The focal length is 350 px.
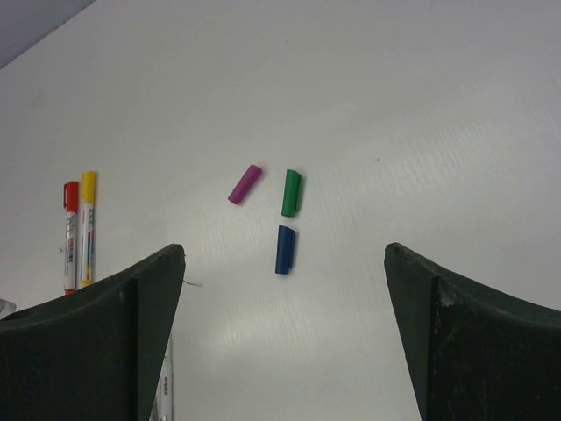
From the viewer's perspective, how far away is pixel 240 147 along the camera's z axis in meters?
0.344

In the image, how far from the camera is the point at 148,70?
425 mm

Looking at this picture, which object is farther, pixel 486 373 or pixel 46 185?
pixel 46 185

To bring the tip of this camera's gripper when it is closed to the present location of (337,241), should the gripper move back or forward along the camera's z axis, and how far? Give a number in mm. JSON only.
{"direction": "forward", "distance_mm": 136}

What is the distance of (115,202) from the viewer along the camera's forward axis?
39.8cm

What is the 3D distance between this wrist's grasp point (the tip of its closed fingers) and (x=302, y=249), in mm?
147

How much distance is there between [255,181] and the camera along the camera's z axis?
32.8cm

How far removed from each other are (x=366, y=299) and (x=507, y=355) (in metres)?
0.204

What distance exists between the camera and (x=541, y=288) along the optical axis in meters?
0.223

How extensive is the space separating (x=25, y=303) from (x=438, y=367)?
49.6cm

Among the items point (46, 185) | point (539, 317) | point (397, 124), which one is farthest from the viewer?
point (46, 185)

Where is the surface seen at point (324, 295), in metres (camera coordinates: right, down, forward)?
(0.031, 0.065, 0.279)

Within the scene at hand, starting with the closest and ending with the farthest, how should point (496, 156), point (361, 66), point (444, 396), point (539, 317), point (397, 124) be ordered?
point (539, 317), point (444, 396), point (496, 156), point (397, 124), point (361, 66)

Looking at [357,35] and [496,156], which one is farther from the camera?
[357,35]

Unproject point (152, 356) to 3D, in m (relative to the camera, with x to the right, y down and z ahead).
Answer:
(-0.045, 0.048, 0.115)

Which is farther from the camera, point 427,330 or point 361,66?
point 361,66

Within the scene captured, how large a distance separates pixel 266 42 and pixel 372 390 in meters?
0.338

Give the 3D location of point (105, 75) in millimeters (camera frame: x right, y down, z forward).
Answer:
(-243, -187, 458)

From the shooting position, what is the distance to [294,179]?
30.3 cm

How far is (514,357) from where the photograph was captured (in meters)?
0.065

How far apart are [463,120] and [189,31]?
1.077ft

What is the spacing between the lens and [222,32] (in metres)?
0.389

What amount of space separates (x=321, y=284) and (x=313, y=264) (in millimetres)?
18

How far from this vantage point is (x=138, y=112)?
1.365 feet

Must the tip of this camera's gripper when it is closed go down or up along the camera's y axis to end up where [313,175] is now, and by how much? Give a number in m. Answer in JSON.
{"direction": "up", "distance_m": 0.051}

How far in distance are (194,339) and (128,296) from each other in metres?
0.243

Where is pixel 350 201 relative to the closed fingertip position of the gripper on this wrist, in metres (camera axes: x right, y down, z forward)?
(0.054, -0.027, 0.138)
